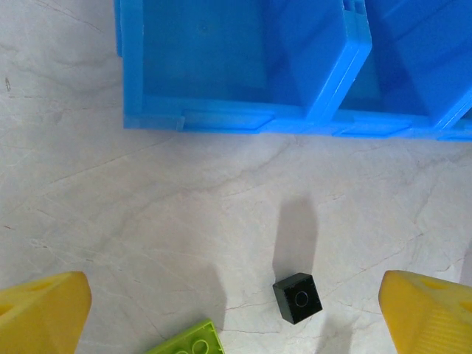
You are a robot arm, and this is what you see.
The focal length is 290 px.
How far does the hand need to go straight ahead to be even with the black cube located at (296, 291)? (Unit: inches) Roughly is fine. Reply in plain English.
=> The approach-axis offset between the TCP and the black cube located at (296, 291) is 4 inches.
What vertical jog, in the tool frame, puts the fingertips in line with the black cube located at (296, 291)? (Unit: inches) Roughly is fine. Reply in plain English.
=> The up/down offset of the black cube located at (296, 291) from the tool axis, in the gripper frame, is 5 inches down.
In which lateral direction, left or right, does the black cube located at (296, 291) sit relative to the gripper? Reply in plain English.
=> To bring the tool in line with the black cube located at (296, 291), nudge it right.
